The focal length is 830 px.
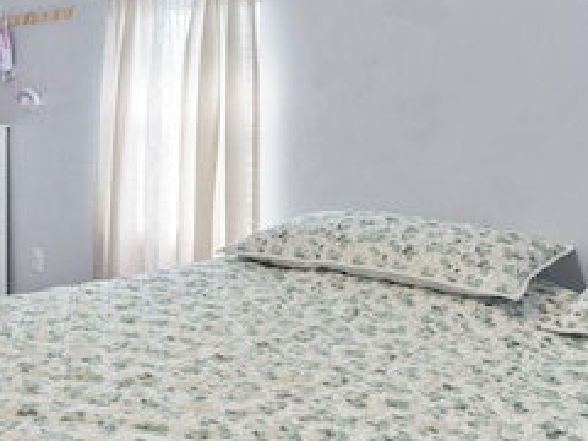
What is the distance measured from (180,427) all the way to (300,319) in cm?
78

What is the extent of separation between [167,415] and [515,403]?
652 millimetres

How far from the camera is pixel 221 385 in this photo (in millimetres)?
1648

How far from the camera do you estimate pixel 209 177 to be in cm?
351

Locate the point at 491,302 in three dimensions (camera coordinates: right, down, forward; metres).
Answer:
(0.51, 0.21, 2.47)

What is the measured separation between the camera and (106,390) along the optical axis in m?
1.56

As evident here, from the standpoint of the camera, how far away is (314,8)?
3.23 m

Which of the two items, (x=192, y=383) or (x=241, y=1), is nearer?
(x=192, y=383)

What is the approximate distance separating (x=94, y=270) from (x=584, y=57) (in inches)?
93.7

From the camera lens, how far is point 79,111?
13.4ft

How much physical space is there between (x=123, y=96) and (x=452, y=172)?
160 centimetres

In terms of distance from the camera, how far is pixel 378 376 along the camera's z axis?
1786mm

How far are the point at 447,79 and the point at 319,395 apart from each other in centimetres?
163

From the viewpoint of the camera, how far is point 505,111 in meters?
2.87

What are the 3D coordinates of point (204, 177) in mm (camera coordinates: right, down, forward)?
(-384, -182, 3515)

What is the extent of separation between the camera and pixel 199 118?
11.5 ft

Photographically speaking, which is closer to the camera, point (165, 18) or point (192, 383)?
point (192, 383)

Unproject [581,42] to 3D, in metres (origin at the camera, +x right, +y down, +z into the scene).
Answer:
(0.84, -0.55, 2.71)

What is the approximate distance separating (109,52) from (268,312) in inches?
82.4

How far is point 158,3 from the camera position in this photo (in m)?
3.65
